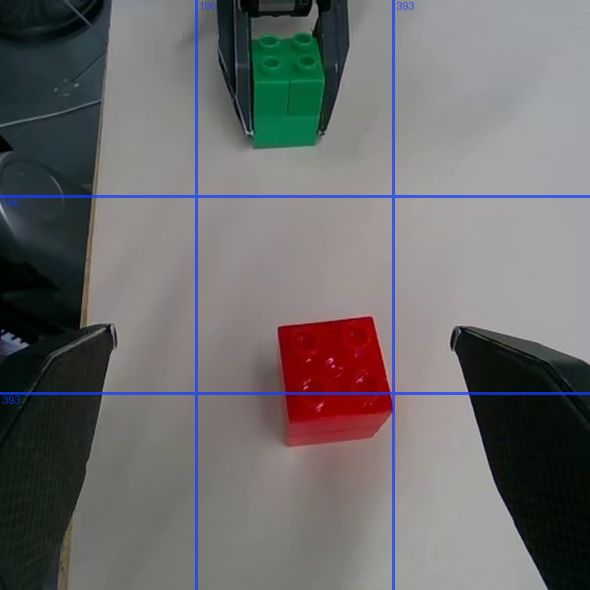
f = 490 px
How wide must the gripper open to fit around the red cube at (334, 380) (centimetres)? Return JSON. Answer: {"result_cm": 3.1}
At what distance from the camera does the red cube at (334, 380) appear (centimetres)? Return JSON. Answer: {"result_cm": 14.4}
